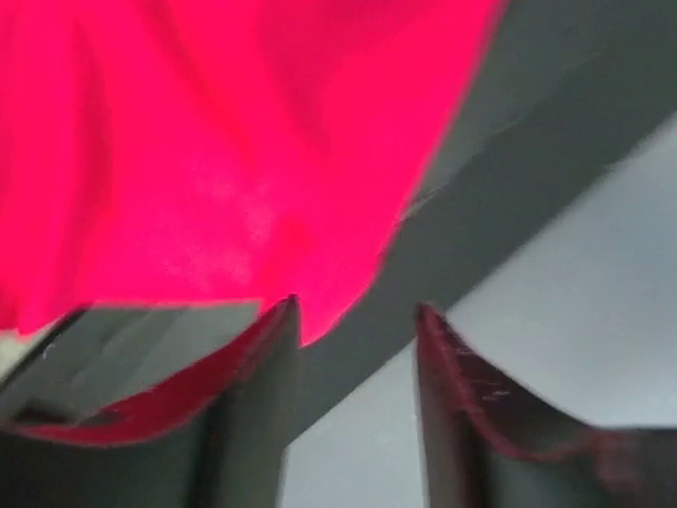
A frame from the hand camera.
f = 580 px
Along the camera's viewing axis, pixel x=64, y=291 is 217 mm out.
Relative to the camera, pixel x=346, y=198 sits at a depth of 213 mm.
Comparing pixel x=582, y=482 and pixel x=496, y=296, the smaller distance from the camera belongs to pixel x=582, y=482.
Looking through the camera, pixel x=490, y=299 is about 272 mm away.
